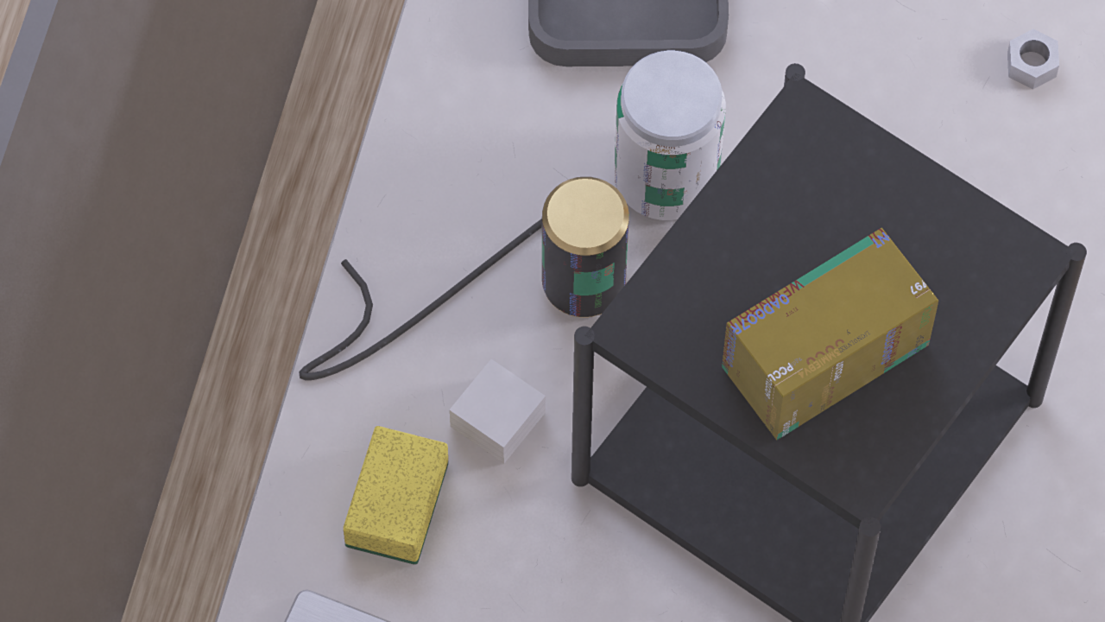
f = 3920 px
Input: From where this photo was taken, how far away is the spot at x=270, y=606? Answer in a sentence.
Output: The estimated depth of the spot at x=270, y=606 from the camera is 296 centimetres.
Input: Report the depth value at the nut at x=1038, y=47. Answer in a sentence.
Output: Along the camera's viewing axis, the nut at x=1038, y=47 is 315 centimetres out.
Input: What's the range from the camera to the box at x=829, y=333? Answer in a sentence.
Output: From the viewpoint of this photo, the box at x=829, y=333 is 268 centimetres away.
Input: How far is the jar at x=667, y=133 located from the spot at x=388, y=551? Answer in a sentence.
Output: Measured in 3D, the distance from the jar at x=667, y=133 to the spot at x=388, y=551 is 38 centimetres.
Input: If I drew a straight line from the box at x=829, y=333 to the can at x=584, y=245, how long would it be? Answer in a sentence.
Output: The distance separating the box at x=829, y=333 and the can at x=584, y=245 is roughly 32 centimetres.
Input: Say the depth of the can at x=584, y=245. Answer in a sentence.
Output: The can at x=584, y=245 appears at a camera distance of 295 centimetres.
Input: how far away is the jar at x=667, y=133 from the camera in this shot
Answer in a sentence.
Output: The estimated depth of the jar at x=667, y=133 from the camera is 297 centimetres.
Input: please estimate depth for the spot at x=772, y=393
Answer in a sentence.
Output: In this image, the depth of the spot at x=772, y=393 is roughly 268 centimetres.
